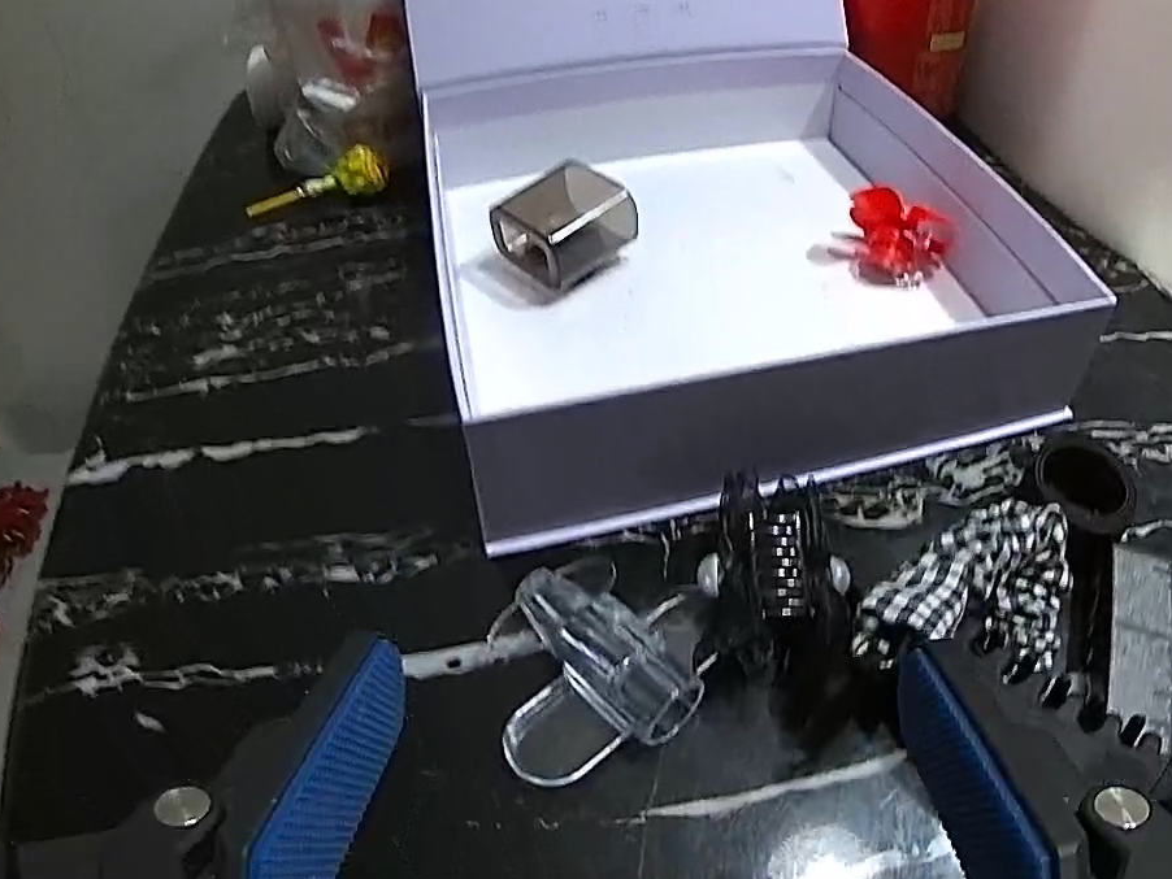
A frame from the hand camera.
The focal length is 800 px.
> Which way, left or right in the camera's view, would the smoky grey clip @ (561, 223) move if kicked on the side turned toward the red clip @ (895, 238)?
left
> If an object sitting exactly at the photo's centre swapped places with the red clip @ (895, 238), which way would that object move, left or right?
right
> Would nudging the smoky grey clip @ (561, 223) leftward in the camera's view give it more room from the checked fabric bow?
yes
